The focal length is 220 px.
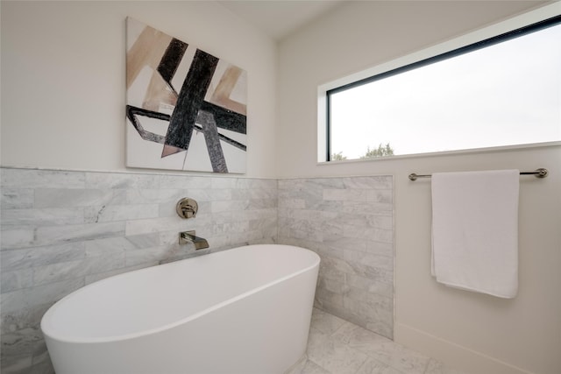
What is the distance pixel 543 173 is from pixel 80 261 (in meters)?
2.54

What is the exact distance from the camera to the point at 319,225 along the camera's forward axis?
206 centimetres

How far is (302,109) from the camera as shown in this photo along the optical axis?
2.22 meters

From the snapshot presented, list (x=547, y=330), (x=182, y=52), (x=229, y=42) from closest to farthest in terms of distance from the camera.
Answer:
(x=547, y=330)
(x=182, y=52)
(x=229, y=42)

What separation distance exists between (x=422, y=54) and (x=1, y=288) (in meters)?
2.79

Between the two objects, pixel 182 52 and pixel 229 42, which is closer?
pixel 182 52

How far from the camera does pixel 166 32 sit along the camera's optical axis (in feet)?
5.25

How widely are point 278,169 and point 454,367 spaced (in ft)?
6.61

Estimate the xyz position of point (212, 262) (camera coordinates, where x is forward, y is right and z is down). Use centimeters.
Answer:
(169, -52, 57)

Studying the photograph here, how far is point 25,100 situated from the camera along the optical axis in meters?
1.13

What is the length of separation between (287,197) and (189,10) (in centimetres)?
177

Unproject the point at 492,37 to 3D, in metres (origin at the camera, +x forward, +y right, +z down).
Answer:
(1.41, 1.34, -0.95)

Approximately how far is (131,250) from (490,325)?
7.33 ft

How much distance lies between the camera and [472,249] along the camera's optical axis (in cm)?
131

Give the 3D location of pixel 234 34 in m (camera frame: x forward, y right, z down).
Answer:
(2.03, -0.42, -1.39)

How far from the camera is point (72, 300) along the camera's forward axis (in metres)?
1.03

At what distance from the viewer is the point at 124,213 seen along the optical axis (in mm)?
1425

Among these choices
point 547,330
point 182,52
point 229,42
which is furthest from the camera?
point 229,42

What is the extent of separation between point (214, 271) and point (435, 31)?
2.28 meters

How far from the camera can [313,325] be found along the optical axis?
1836 millimetres

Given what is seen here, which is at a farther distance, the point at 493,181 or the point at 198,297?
the point at 198,297

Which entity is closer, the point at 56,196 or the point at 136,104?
the point at 56,196

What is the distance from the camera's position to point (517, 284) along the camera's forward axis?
1.18m
